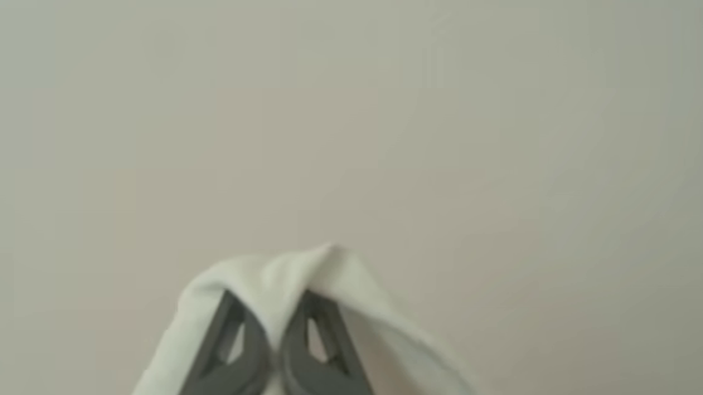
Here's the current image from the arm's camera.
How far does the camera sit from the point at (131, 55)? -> 12.1 in.
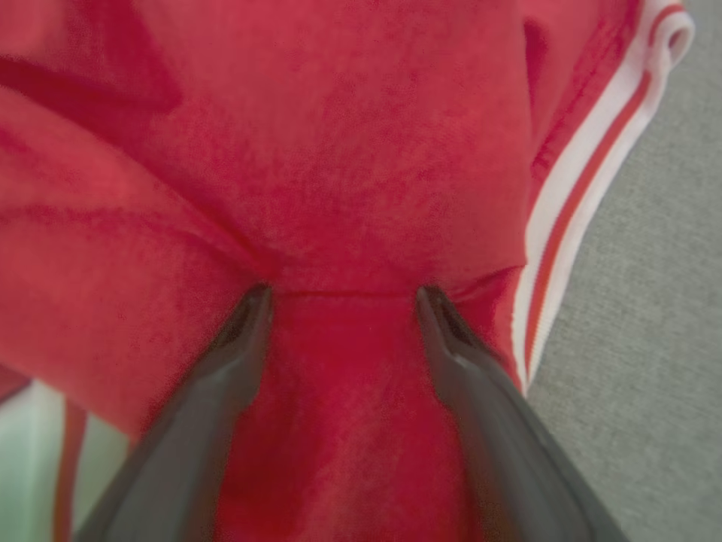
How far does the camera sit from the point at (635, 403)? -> 3.5 in.
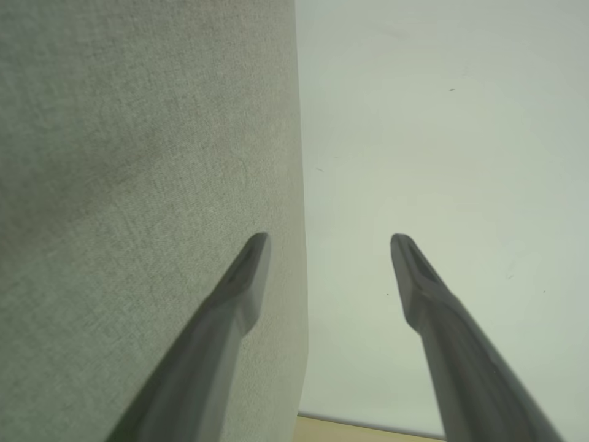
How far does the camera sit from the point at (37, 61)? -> 3.7 in.
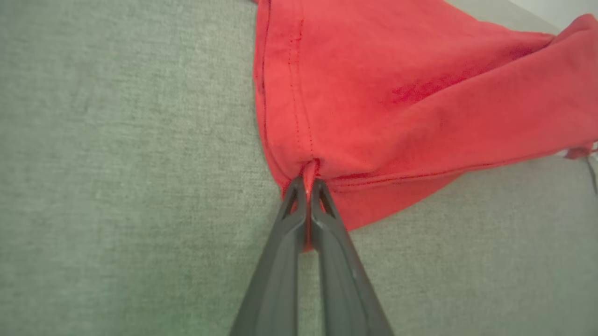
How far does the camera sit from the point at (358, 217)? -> 4.5 in.
